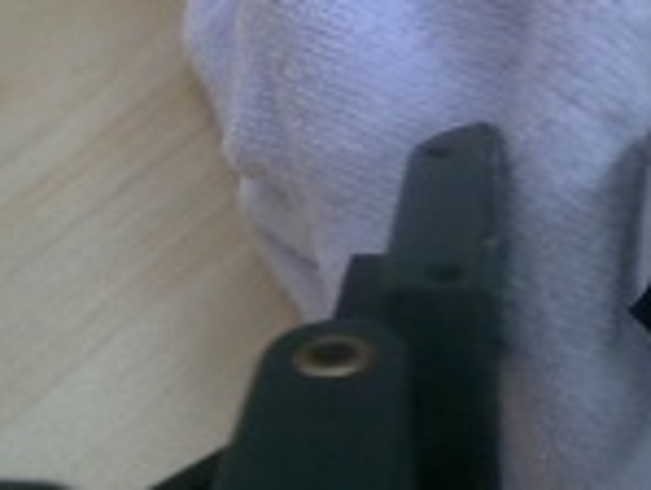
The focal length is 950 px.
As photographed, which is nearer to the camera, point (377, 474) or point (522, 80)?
point (377, 474)

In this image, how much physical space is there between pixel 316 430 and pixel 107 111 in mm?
125

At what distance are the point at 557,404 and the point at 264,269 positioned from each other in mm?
80

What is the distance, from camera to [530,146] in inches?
4.10

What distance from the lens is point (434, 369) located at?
76 millimetres

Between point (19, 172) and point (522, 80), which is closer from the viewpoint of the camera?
point (522, 80)

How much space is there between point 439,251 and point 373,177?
0.112 ft

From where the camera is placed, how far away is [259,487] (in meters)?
0.059

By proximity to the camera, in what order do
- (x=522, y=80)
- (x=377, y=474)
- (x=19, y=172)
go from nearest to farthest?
(x=377, y=474), (x=522, y=80), (x=19, y=172)

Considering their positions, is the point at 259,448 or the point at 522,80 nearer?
the point at 259,448

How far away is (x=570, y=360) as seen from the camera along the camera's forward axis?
0.098 meters

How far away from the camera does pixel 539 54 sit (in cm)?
10.3

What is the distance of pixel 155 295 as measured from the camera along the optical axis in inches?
6.41

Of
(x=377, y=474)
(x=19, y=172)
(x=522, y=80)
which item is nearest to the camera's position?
(x=377, y=474)

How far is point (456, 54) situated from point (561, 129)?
0.060ft

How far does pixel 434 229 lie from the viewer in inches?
3.26

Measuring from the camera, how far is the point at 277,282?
0.552ft

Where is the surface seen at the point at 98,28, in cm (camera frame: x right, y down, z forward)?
(-4.2, -4.1, 18.6)

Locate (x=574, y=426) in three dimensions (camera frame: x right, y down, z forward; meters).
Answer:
(0.026, 0.018, 0.096)

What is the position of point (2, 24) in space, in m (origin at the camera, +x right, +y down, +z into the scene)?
(-0.058, -0.041, 0.181)

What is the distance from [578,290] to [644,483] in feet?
0.067

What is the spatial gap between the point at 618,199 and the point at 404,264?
0.034m

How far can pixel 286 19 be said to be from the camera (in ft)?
0.372
